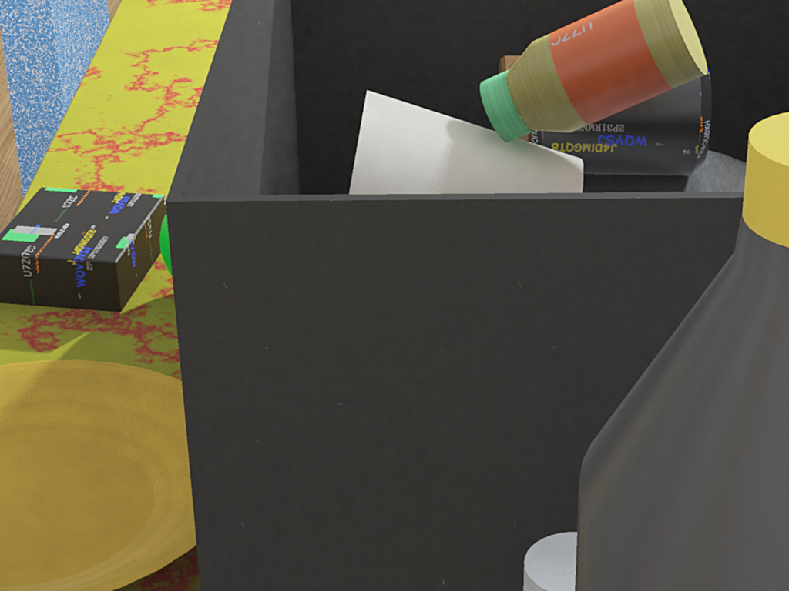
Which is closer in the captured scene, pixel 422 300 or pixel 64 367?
pixel 422 300

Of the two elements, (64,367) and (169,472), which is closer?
(169,472)

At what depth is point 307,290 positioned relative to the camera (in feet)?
1.733

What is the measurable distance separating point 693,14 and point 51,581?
44.2 centimetres

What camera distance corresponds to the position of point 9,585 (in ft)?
2.299

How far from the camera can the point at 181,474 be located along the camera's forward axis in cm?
76.0

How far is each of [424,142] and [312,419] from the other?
24.2 cm

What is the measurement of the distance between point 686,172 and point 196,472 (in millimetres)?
371

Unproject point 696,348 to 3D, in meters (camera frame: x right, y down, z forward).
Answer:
(0.059, 0.010, 0.333)

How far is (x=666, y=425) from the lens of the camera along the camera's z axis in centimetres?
33.4

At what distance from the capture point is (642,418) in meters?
0.342

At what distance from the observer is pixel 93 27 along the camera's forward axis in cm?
248.7

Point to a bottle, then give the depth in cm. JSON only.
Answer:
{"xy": [595, 68], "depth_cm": 74.0}

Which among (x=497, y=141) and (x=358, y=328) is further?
(x=497, y=141)

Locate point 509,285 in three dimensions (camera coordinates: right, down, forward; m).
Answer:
(0.035, -0.003, 0.526)

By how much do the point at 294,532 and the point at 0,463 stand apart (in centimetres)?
25.4

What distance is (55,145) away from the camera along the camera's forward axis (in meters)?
1.113

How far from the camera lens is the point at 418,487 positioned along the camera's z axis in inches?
22.13
